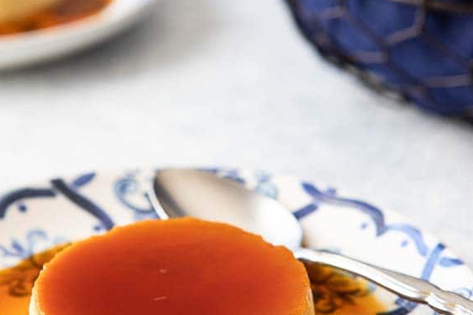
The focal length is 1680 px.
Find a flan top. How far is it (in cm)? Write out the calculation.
Position in the image: (170, 290)
Edge pixels: (33, 295), (307, 285)
Size in pixels = √((307 − 33)² + (295 − 285)²) = 274 px
Physical size ≈ 7.5 cm
Depth = focal length × physical size / size in pixels = 1680 × 7.5 / 274 = 46.0 cm
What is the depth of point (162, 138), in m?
0.641
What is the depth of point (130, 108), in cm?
66.4
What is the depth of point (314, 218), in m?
0.522
